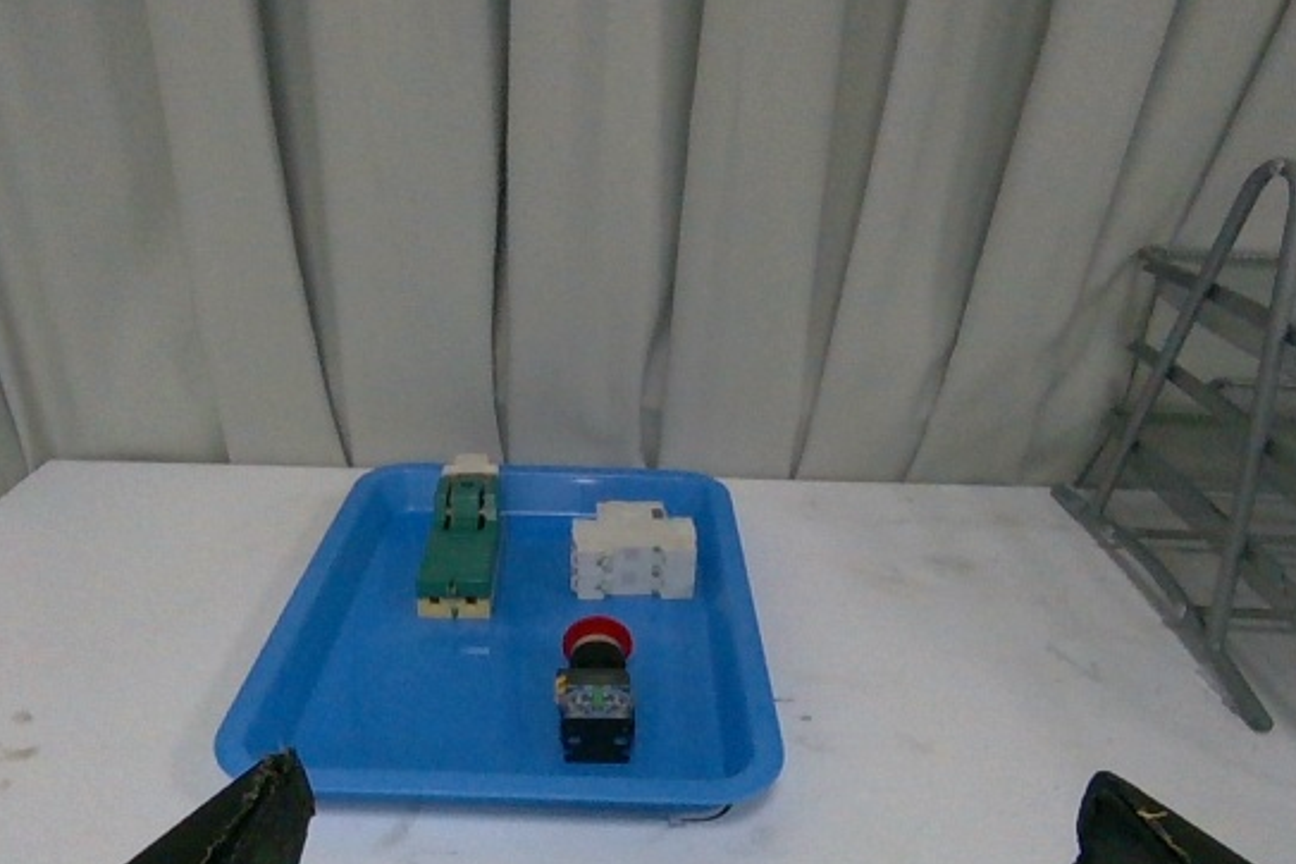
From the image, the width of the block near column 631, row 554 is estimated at 8 centimeters.
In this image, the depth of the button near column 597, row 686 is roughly 47 centimeters.
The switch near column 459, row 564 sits 57 centimeters from the camera.
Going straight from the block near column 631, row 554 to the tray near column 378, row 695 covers 17 centimeters.
